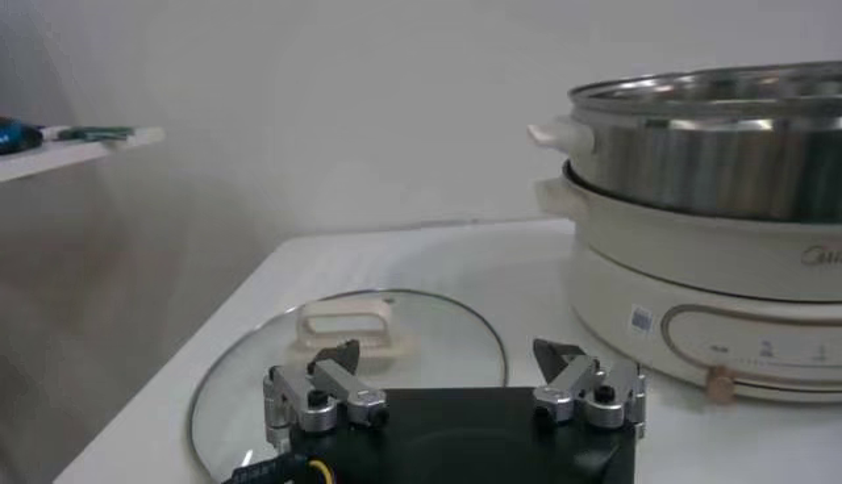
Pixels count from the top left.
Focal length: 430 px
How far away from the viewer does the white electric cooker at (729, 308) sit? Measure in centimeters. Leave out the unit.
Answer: 29
